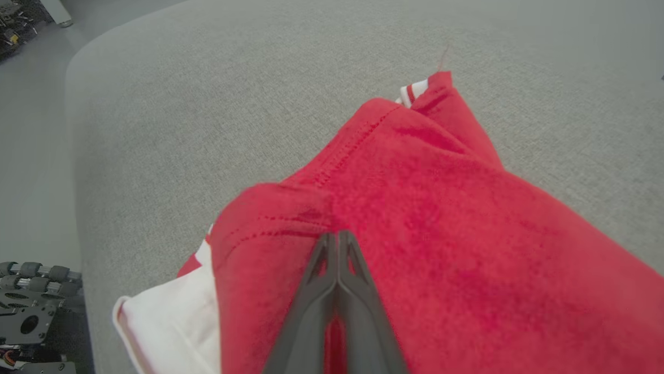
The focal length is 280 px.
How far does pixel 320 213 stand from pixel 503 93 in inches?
6.80

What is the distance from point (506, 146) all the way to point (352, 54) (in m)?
0.153

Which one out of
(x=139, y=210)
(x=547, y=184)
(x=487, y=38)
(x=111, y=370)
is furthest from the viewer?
(x=487, y=38)

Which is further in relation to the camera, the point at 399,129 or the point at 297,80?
the point at 297,80

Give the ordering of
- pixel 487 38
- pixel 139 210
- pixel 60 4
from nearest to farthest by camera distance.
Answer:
pixel 139 210, pixel 487 38, pixel 60 4

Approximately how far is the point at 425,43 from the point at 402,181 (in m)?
0.202

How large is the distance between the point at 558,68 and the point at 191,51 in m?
0.338

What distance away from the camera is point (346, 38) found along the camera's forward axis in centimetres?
27.8

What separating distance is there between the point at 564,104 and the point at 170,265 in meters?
0.269

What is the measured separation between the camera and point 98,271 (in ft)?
0.488

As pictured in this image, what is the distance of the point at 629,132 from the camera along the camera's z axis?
0.172 meters

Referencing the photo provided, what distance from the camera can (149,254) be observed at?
0.493 feet

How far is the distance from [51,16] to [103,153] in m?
1.767

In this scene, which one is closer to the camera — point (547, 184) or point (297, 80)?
point (547, 184)

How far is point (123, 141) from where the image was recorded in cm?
22.1

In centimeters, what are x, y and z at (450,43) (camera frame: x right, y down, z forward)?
(10.7, -13.0, 26.3)

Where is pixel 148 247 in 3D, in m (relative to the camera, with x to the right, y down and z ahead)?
(-0.105, 0.034, 0.153)

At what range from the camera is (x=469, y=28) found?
0.292m

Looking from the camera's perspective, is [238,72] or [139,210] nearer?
[139,210]

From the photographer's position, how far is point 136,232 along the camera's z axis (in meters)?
0.161

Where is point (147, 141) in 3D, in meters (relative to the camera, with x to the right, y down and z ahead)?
(-0.142, -0.035, 0.215)

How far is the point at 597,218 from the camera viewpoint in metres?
0.130

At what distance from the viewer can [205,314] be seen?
112 millimetres
